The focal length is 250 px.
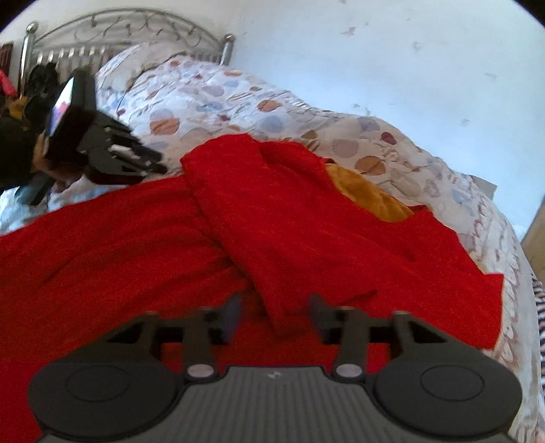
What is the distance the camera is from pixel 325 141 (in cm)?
50.4

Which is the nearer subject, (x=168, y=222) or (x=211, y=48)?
(x=168, y=222)

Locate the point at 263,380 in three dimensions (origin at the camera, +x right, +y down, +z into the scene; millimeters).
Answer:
(-3, 34, 53)

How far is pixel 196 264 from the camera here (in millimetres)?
187

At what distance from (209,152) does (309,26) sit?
4.954 ft

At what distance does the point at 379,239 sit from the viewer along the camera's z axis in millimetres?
275

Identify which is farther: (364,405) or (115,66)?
(115,66)

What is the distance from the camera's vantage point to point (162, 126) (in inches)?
18.25

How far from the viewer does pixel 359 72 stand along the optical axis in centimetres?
116.3

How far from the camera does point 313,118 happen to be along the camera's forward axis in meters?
0.548

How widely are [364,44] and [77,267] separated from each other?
5.222 feet

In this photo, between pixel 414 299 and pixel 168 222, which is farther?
pixel 168 222

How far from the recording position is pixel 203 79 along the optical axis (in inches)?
27.49

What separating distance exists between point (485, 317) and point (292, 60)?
1.701m

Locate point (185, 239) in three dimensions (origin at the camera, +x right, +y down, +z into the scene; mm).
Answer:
(-76, 2, 206)

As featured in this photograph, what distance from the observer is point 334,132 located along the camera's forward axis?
0.522 m

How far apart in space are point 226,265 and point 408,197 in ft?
1.188

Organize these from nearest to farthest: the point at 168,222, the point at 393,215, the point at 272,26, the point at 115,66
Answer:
the point at 168,222 → the point at 393,215 → the point at 115,66 → the point at 272,26

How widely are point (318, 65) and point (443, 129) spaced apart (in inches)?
32.40

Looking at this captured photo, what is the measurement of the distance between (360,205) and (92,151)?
352mm

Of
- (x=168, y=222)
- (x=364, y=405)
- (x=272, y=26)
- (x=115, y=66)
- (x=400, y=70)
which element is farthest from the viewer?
(x=272, y=26)

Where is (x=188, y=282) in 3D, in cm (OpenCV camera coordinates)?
(-6.3, 3.3, 17.5)

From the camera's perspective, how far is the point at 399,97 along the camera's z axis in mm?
1096
